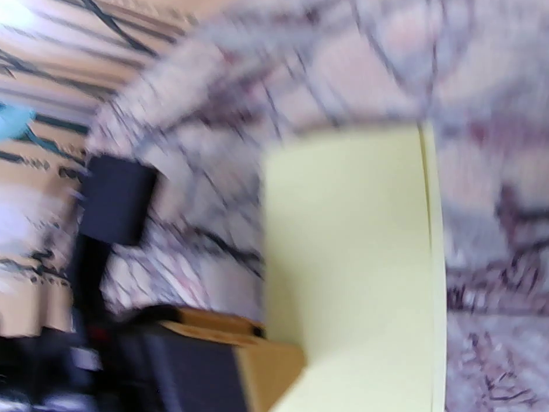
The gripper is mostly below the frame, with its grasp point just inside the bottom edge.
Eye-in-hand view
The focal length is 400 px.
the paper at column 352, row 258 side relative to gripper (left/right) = right
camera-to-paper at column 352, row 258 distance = 189 mm
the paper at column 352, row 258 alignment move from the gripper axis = right 20 mm; down 23 mm
